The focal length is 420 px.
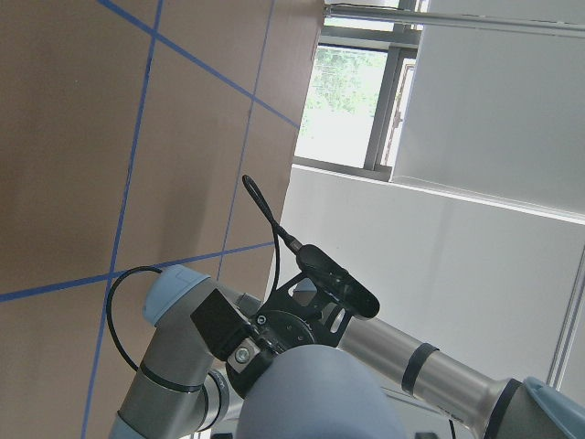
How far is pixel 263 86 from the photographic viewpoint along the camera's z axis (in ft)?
3.564

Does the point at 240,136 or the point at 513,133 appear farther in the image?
the point at 513,133

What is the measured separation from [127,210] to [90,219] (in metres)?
0.081

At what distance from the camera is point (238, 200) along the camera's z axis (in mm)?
1104

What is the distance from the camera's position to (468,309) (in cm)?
228.9

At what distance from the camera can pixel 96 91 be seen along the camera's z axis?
589 mm

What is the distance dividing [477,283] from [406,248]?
0.410 m

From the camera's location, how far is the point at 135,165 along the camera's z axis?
702 millimetres

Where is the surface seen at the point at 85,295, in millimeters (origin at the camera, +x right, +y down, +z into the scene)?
(-324, 117, 663)

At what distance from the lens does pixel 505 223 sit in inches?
87.31

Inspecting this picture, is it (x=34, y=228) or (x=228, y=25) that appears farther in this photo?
(x=228, y=25)

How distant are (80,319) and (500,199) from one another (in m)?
2.206

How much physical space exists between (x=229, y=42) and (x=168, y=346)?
67.7 centimetres

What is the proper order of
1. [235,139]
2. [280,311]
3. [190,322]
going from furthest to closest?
1. [235,139]
2. [190,322]
3. [280,311]

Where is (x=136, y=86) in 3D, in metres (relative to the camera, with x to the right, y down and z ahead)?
(-0.243, -0.211, 0.662)

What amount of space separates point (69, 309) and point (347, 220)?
1.984 m

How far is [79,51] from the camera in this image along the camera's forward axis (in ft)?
1.800

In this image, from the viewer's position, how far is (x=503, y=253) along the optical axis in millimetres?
2222

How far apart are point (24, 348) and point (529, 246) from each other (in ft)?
7.405

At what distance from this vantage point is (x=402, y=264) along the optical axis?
7.874 feet

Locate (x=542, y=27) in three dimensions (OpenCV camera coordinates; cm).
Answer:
(72.3, -56.0, 122.0)

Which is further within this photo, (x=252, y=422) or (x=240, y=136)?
(x=240, y=136)

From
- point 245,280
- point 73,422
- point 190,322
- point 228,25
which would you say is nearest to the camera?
point 190,322
